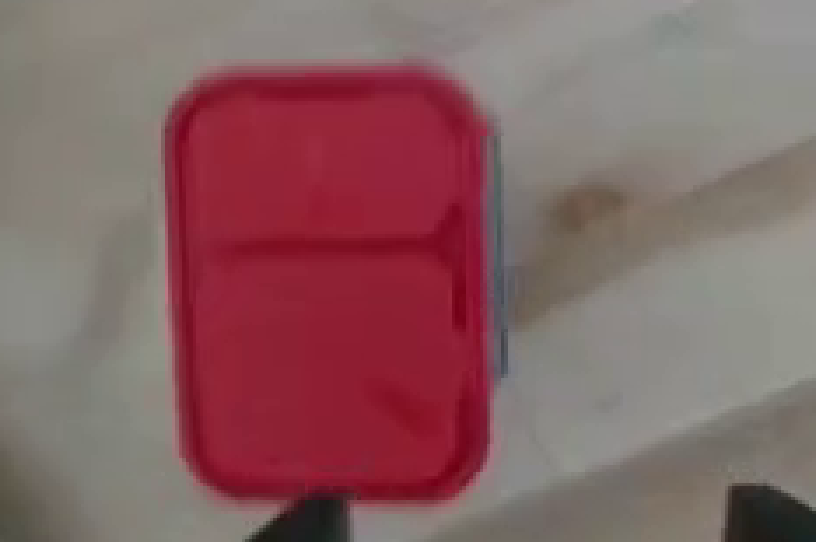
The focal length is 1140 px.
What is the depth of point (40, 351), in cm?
27.0
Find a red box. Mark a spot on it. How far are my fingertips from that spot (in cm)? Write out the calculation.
Where the fingertips would meet: at (531, 527), depth ≈ 11.0 cm
Red box: at (327, 159), depth ≈ 17.2 cm
Ahead = object depth − fingertip depth = 17.2 − 11.0 = 6.2 cm
Right of the fingertips ≈ -2.5 cm
Down from the fingertips ≈ -4.5 cm
Distance = √(ahead² + right² + down²) = √(6.2² + (-2.5)² + (-4.5)²) = 8.1 cm
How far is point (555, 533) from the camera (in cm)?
25.6
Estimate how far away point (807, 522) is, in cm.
9.7
